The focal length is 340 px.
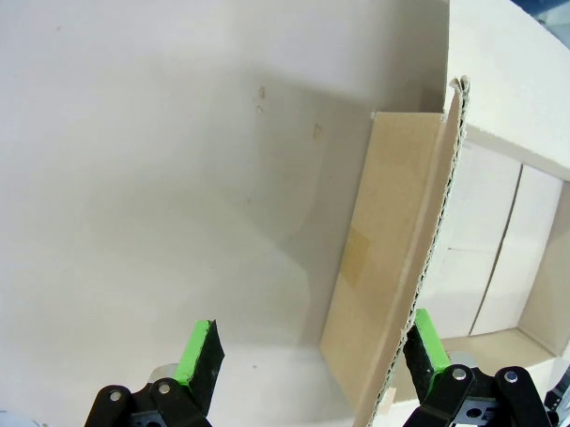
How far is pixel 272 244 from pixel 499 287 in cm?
33.2

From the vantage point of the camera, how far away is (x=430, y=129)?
0.696 ft

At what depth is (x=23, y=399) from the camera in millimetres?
285

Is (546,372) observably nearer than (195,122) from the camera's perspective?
No

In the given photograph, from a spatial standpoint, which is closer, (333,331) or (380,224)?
(380,224)

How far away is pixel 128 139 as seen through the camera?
25.8 cm

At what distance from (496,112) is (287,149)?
6.99 inches

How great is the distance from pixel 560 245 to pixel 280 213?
16.77 inches

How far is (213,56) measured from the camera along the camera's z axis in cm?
25.8

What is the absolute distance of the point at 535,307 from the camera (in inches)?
16.35

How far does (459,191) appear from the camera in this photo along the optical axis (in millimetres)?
345

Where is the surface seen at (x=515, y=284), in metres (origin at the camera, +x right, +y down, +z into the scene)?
(0.338, 0.103, 0.413)

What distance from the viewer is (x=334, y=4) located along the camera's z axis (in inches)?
10.49

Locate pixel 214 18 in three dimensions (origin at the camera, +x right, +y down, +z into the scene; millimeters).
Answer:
(-58, -163, 249)

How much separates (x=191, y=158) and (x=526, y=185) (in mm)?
409

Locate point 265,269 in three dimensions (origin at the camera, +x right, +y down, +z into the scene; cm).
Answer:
(-1.8, 5.3, 31.6)

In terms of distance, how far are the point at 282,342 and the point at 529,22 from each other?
40.8cm

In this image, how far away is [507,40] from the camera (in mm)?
217

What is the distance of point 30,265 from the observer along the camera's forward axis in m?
0.260

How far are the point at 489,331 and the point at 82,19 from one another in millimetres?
623
